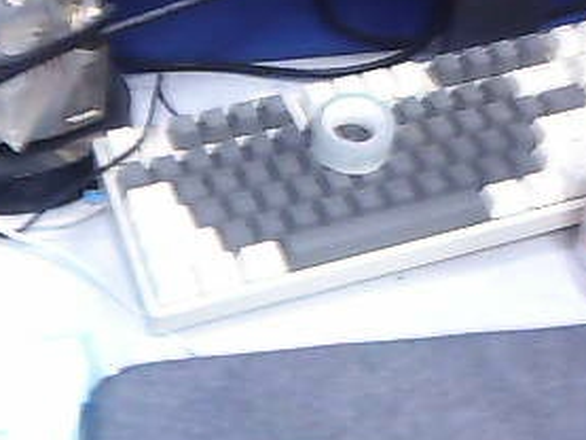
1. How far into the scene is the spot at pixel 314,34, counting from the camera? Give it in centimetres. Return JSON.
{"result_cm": 70.9}
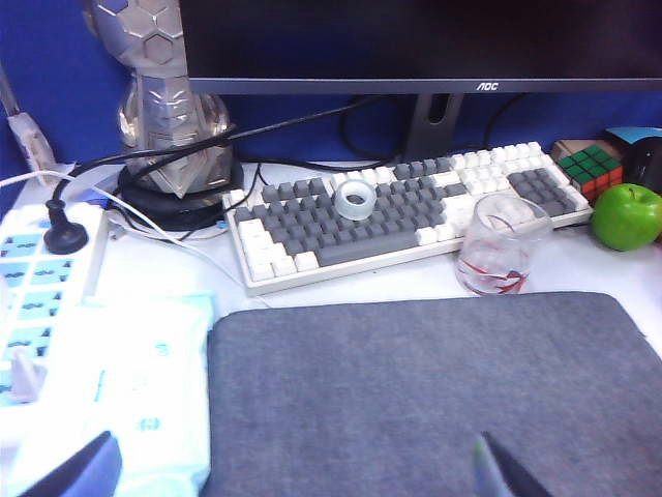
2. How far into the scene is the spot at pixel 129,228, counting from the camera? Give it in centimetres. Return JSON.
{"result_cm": 53.7}
